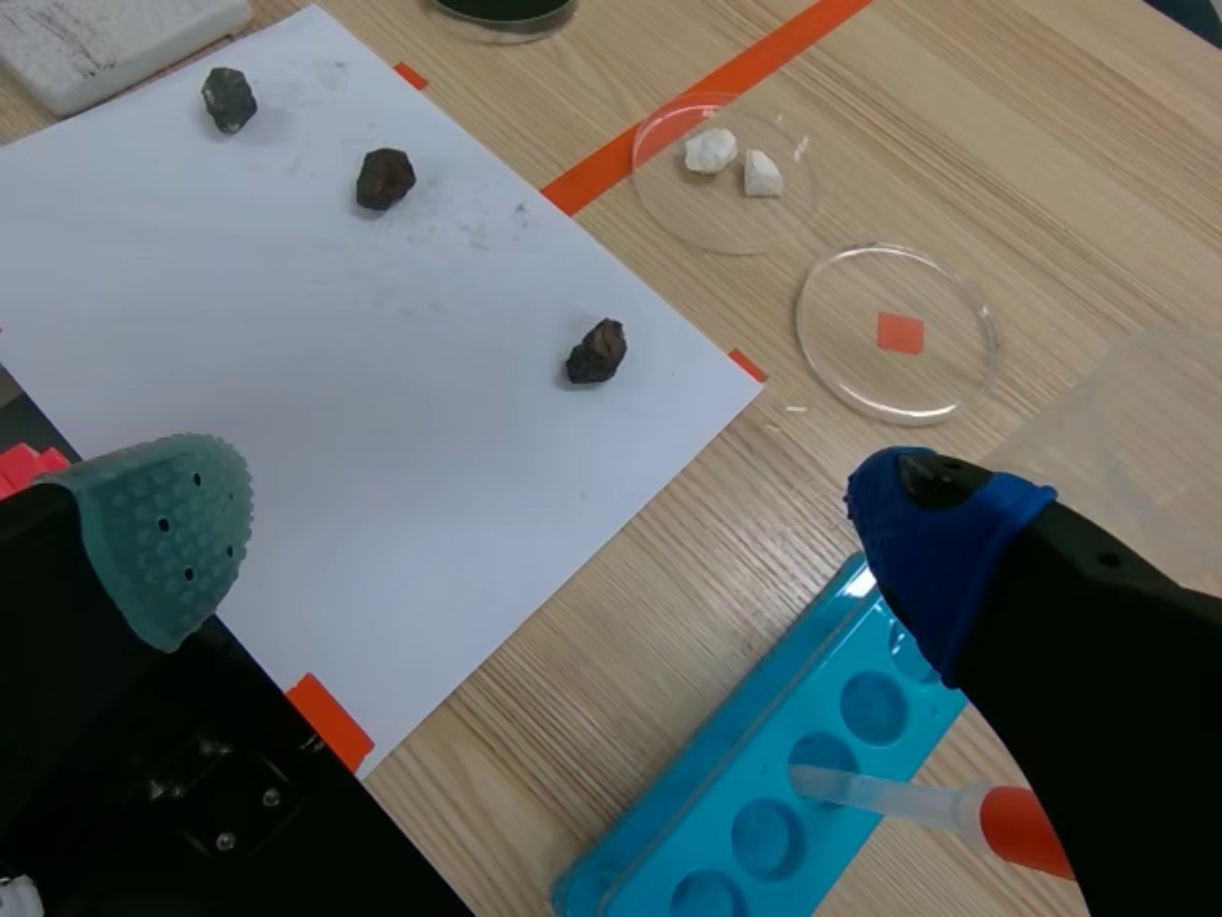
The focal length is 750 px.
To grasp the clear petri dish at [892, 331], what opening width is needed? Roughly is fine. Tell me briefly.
Roughly 93 mm.

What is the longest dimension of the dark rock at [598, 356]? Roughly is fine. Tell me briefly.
Roughly 28 mm at its longest.

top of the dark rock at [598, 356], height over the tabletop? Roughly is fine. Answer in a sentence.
Its top is 20 mm up.

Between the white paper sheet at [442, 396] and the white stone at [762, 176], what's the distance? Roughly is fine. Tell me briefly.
Around 181 mm, point to point.

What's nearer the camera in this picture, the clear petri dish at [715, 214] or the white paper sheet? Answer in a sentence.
The white paper sheet is closer to the camera.

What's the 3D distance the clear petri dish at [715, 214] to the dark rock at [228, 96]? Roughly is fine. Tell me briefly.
Roughly 221 mm in a straight line.

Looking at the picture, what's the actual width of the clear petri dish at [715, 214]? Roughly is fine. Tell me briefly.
92 mm

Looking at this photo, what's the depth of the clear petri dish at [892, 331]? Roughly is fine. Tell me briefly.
Looks like 336 mm.

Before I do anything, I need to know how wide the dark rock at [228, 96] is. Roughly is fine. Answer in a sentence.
It's about 21 mm across.

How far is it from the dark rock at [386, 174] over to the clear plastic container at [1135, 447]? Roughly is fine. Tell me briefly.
Around 348 mm.

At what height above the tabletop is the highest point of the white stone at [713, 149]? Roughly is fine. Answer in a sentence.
Its top is 15 mm up.

